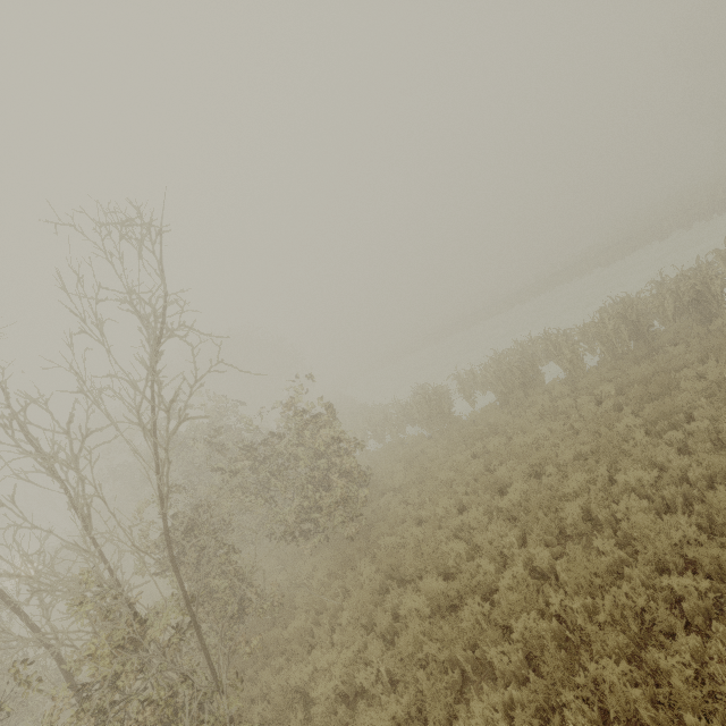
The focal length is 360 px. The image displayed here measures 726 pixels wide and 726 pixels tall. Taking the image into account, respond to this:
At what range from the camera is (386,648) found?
720cm

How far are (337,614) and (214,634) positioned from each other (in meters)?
2.76

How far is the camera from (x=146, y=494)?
21.6 m

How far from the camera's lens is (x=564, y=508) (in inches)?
297

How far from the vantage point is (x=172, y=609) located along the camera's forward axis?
6.21 metres

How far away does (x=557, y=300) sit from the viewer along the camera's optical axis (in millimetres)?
33219

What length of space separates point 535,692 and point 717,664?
2.19 meters

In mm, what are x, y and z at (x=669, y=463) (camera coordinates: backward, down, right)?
(-7035, 1946, 5947)

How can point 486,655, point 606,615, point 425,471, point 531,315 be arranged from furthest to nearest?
point 531,315
point 425,471
point 486,655
point 606,615

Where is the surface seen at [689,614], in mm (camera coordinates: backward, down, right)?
(-4805, 3326, 4317)

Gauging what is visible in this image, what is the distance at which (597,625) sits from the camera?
506cm

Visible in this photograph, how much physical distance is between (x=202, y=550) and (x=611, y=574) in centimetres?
809

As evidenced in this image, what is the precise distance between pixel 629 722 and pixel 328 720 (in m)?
4.47

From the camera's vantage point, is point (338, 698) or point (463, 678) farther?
point (338, 698)

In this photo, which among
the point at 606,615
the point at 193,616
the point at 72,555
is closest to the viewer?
the point at 606,615

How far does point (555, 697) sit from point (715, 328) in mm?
11245

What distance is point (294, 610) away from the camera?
9.52 m

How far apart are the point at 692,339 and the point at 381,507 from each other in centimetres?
1059

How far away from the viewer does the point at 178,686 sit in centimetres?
607

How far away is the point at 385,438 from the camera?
63.9 ft

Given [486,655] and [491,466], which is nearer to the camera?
[486,655]

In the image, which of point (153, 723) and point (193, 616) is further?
point (193, 616)
